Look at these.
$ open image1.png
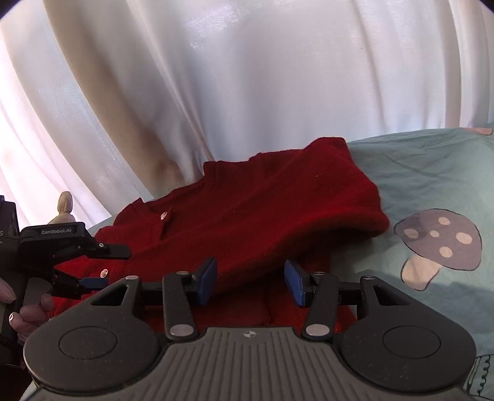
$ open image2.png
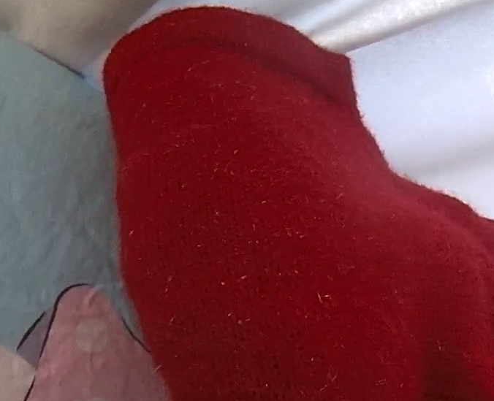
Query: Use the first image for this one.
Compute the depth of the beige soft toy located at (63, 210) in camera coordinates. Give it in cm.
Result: ~52.7 cm.
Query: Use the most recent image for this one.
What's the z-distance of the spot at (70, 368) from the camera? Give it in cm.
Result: ~17.6 cm.
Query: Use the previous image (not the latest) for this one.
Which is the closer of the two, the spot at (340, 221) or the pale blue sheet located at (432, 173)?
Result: The spot at (340, 221).
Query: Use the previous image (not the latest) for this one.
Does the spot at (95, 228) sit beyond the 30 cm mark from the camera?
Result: Yes.
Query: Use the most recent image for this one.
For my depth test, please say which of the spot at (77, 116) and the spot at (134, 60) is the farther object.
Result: The spot at (77, 116).
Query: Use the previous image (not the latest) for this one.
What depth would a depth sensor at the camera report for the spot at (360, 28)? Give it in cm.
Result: ~22.8 cm.
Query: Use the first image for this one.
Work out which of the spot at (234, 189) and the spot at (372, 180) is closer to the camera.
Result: The spot at (372, 180).
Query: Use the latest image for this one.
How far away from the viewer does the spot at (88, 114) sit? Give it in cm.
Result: ~24.0 cm.
